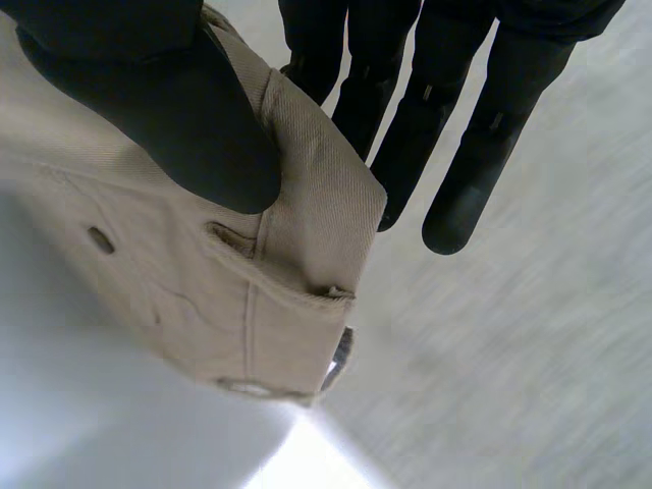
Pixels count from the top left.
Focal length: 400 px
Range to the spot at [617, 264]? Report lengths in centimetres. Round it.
49 cm
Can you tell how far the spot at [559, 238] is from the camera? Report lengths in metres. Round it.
0.51 m
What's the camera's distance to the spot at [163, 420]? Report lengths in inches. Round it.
12 in
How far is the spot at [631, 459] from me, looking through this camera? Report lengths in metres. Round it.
0.49 m
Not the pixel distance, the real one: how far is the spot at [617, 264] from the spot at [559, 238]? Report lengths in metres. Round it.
0.07 m
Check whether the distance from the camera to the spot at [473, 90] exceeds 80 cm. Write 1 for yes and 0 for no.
0
